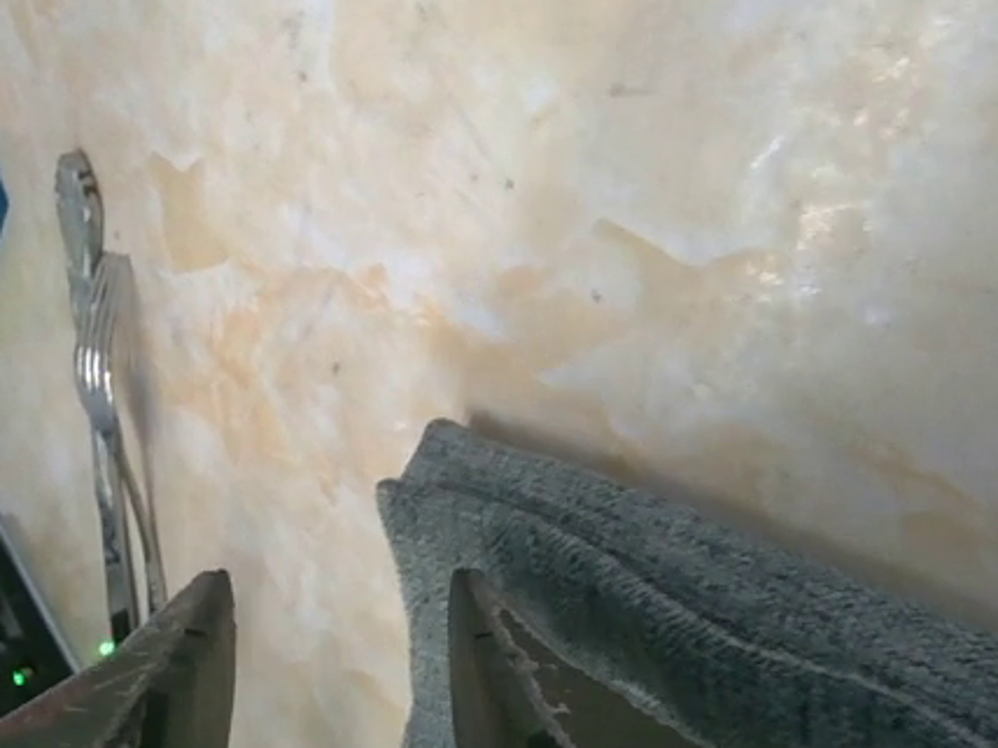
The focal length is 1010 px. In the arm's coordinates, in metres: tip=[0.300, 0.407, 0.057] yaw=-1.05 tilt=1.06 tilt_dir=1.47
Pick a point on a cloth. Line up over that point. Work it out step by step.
Cloth: pixel (852, 693)
Going straight down, the gripper lands at: (485, 544)
Gap right in the picture ≈ 0.061 m
Gap up in the picture ≈ 0.004 m
Picture right, in the arm's axes = (cos(yaw), sin(yaw)) = (cos(-1.05), sin(-1.05)) = (0.498, -0.867)
Picture up, in the arm's axes = (-sin(yaw), cos(yaw)) = (0.867, 0.498)
Move = gap right × picture right + gap up × picture up = 0.061 × (0.498, -0.867) + 0.004 × (0.867, 0.498) = (0.034, -0.051) m
Goal = tip + move = (0.300, 0.407) + (0.034, -0.051) = (0.334, 0.356) m
Length of the move = √(0.034² + (-0.051)²) = 0.061 m
Already lined up (within 0.02 m)? 0.061 ≥ 0.02, so no
